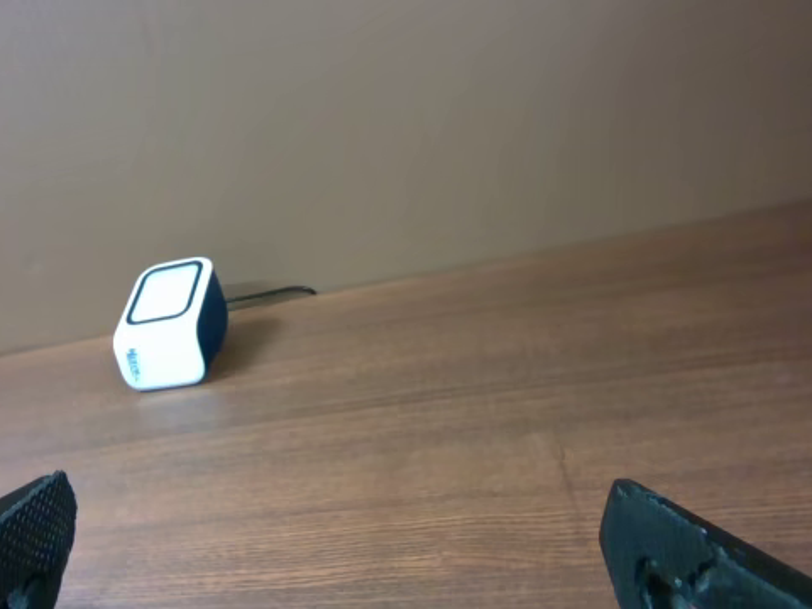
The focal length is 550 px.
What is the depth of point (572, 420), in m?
0.358
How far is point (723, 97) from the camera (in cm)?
51.6
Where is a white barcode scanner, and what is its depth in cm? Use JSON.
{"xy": [171, 327], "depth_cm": 51.1}
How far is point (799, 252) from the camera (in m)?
0.469
